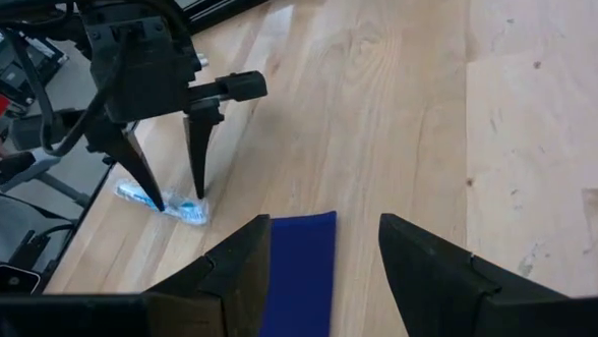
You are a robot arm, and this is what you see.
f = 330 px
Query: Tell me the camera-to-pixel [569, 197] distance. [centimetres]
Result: 15.1
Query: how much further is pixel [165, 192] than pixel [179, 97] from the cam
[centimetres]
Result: 9.4
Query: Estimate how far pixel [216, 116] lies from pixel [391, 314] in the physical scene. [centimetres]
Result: 18.7
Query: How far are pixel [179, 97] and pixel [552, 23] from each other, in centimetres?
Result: 24.6
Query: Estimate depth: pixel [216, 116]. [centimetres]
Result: 26.2
